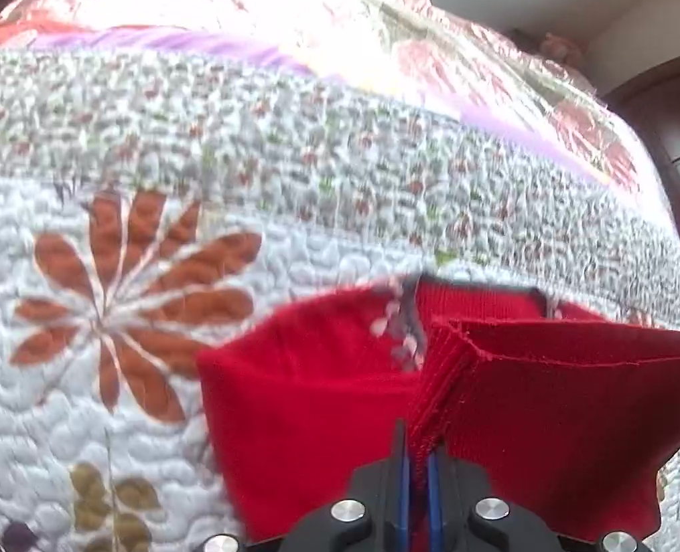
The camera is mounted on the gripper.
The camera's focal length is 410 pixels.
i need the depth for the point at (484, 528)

About 6.5 cm

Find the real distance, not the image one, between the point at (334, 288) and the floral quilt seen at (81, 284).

About 18.6 cm

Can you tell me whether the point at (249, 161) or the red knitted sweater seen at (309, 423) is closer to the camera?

The red knitted sweater seen at (309, 423)

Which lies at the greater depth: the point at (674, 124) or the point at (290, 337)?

The point at (674, 124)

